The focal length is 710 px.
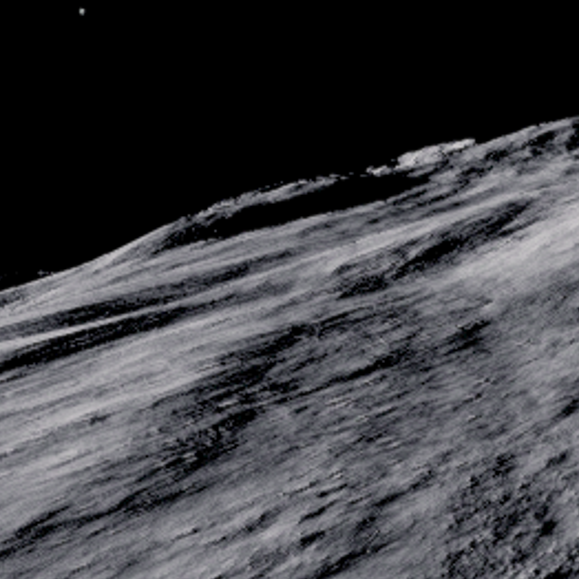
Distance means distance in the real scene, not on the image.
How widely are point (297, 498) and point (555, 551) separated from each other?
5382 millimetres

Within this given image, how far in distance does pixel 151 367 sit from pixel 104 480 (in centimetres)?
1219

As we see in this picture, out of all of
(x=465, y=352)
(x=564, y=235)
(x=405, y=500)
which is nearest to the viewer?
(x=405, y=500)

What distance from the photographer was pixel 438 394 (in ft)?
56.6

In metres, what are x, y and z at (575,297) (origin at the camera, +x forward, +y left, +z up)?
(22.35, -9.49, -0.34)

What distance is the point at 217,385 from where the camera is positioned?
23.8m

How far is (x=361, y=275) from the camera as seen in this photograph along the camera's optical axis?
43.8m

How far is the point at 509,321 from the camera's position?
2214cm

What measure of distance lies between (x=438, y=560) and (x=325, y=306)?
25941 mm

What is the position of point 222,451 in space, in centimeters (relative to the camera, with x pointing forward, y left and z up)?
(1744, 126, -351)

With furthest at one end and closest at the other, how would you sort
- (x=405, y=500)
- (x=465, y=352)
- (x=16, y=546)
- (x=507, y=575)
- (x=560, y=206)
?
(x=560, y=206)
(x=465, y=352)
(x=16, y=546)
(x=405, y=500)
(x=507, y=575)

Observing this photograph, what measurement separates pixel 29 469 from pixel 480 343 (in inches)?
476

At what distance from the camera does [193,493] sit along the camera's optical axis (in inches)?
605

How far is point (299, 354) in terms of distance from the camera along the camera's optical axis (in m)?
25.1

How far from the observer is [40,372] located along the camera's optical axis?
38675 mm

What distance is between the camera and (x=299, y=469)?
49.0 ft

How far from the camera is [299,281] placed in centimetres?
4809

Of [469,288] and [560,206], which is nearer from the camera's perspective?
[469,288]

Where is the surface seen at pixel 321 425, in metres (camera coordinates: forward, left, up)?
(17.27, -0.92, -3.04)

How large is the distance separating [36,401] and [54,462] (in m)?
9.75

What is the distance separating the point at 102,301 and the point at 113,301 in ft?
9.97

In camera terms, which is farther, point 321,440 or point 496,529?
point 321,440

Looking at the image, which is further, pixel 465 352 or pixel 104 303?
pixel 104 303
